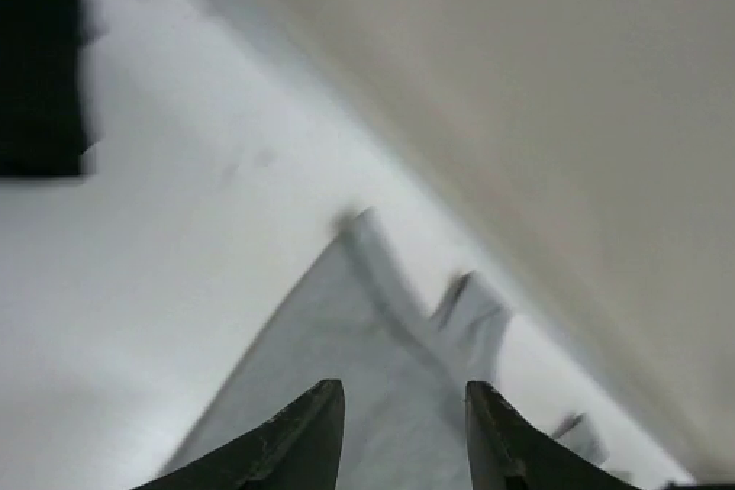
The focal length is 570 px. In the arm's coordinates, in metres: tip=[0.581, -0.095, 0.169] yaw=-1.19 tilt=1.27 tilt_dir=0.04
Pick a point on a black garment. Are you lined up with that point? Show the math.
Black garment: pixel (26, 131)
Going straight down, the gripper lands at: (173, 421)
Error right in the picture ≈ -0.074 m
Error up in the picture ≈ 0.092 m
Picture right, in the arm's axes = (cos(yaw), sin(yaw)) = (cos(-1.19), sin(-1.19)) = (0.372, -0.928)
Picture up, in the arm's axes = (-sin(yaw), cos(yaw)) = (0.928, 0.372)
Move = error right * picture right + error up * picture up = -0.074 * (0.372, -0.928) + 0.092 * (0.928, 0.372) = (0.058, 0.103) m
Target = tip + move = (0.581, -0.095) + (0.058, 0.103) = (0.639, 0.008) m
Length of the move = sqrt(0.058^2 + 0.103^2) = 0.118 m
Lined up (within 0.02 m)? 0.118 >= 0.02, so no
